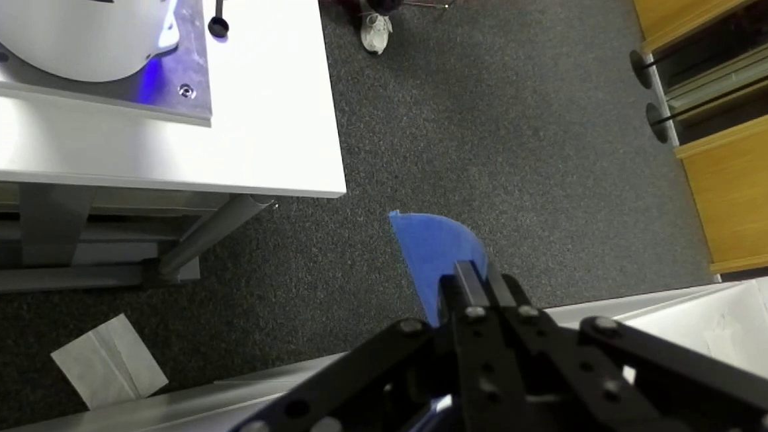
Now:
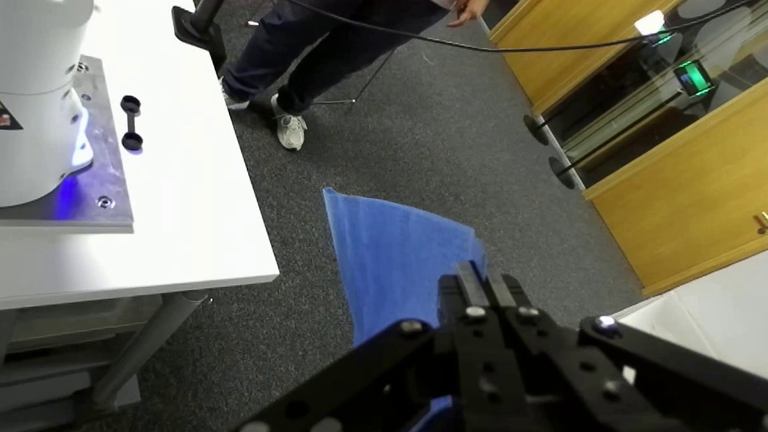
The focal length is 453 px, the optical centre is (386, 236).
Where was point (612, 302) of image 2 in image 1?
[674, 271]
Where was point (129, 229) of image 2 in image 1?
[207, 123]
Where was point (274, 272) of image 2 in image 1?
[340, 190]
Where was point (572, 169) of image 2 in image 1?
[670, 120]
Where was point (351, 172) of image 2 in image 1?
[429, 87]
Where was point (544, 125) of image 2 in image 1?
[652, 65]
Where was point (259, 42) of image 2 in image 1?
out of view
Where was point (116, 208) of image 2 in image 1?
[196, 98]
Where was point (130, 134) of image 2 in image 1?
[217, 19]
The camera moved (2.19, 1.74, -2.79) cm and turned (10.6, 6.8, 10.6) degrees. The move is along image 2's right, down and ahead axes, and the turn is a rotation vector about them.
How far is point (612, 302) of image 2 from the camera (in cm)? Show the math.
Match in image 1: (674, 271)
Lens distortion: small
With the camera's turn undone = (674, 271) rotated by (-10.6, -6.8, -10.6) degrees = (617, 305)
Parallax in x = 617 − 612 = 5 px, too small to triangulate
Depth ≈ 330.1 cm
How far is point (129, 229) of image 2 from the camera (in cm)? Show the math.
Match in image 1: (207, 123)
Lens distortion: small
With the camera's turn undone = (207, 123) rotated by (-10.6, -6.8, -10.6) degrees = (136, 245)
Parallax in y = 245 − 229 = 16 px
Pixels from centre = 245 − 236 = 9 px
Depth = (focal length × move down − pixels from centre × move ahead) / parallax = (453 × 1.74 − 9 × (-2.79)) / 16 = (788.22 − (-25.11)) / 16 = 813.33 / 16 = 50.8 cm
